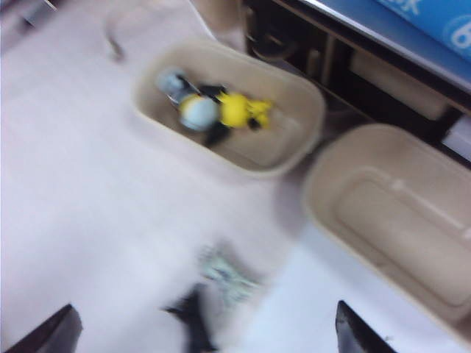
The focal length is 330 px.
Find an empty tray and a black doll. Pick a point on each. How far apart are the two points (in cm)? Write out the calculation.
Empty tray: at (397, 220), depth ≈ 29.6 cm
Black doll: at (193, 318), depth ≈ 27.8 cm
Difference in the image plane ≈ 19.4 cm
Depth difference = 29.6 − 27.8 = 1.8 cm
Total distance = √(difference in the image plane² + depth difference²) = √(19.4² + 1.8²) = 19.5 cm
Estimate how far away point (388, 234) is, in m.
0.29
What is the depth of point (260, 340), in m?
0.27
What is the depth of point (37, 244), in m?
0.32
